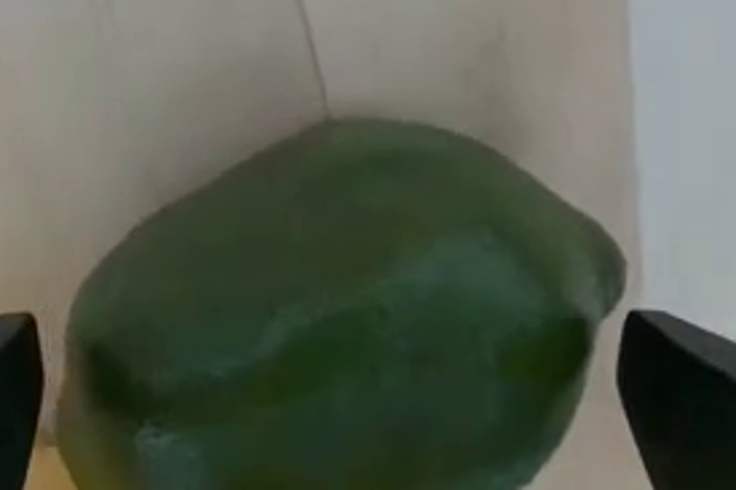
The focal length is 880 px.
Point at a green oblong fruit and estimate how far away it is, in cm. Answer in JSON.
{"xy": [333, 322], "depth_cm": 9.8}
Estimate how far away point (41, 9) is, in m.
0.120
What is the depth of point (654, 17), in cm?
12.0
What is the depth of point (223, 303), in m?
0.102
